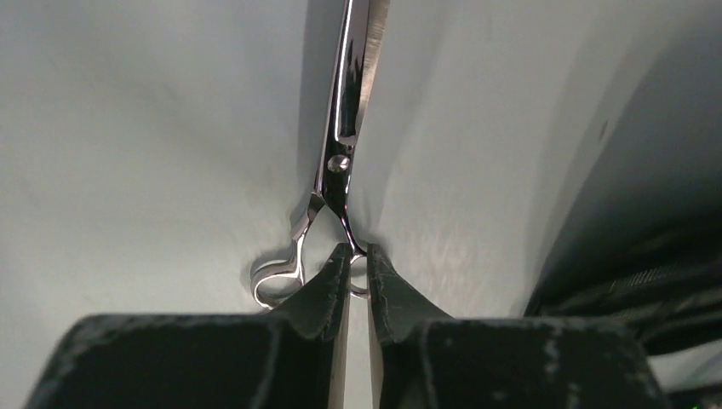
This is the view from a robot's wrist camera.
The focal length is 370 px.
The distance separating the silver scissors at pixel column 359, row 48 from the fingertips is 77 millimetres.
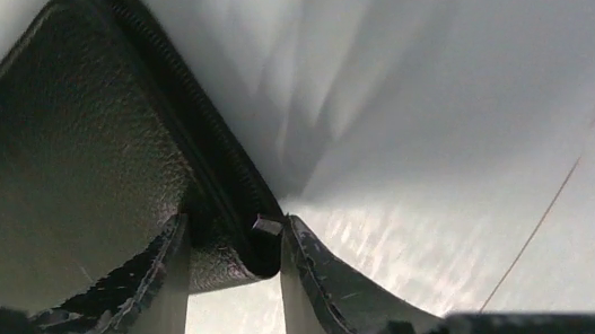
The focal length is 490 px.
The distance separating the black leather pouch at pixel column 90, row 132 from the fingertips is 58 millimetres.
